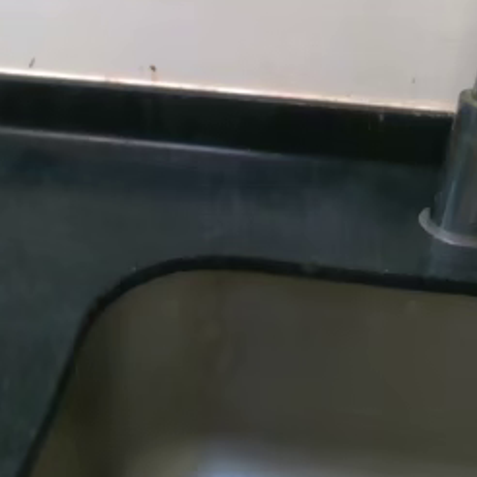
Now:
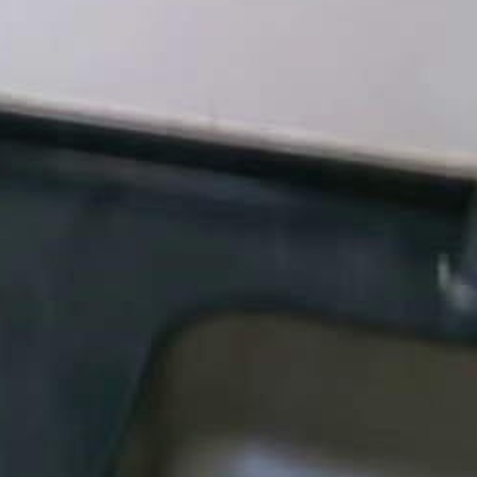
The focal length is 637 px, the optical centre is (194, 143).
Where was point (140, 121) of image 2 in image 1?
[70, 75]
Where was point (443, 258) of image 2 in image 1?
[423, 205]
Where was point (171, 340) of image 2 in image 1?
[109, 303]
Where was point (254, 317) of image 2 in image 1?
[210, 274]
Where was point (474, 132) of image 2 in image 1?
[444, 70]
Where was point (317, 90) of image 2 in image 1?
[269, 25]
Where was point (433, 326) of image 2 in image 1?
[420, 271]
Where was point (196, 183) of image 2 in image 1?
[138, 143]
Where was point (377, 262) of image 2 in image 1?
[348, 211]
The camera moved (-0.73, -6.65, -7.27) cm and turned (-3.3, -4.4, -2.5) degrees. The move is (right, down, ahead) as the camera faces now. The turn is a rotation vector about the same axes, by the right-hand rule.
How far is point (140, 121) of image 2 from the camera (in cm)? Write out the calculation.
Match in image 1: (70, 75)
Lens distortion: small
With the camera's turn undone = (70, 75) rotated by (3.3, 4.4, 2.5) degrees = (123, 34)
Disparity in y = 34 − 121 = -87 px
Pixels from centre = 34 − 143 = -109 px
Depth = (focal length × move down − pixels from centre × move ahead) / disparity = (637 × (-6.65) − (-109) × (-7.27)) / (-87) = (-4236.05 − 792.43) / (-87) = -5028.48 / (-87) = 57.8 cm
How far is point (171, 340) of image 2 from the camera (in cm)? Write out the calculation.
Match in image 1: (109, 303)
Lens distortion: small
With the camera's turn undone = (109, 303) rotated by (3.3, 4.4, 2.5) degrees = (153, 261)
Disparity in y = 261 − 340 = -79 px
Pixels from centre = 261 − 143 = 118 px
Depth = (focal length × move down − pixels from centre × move ahead) / disparity = (637 × (-6.65) − 118 × (-7.27)) / (-79) = (-4236.05 − (-857.86)) / (-79) = -3378.19 / (-79) = 42.8 cm
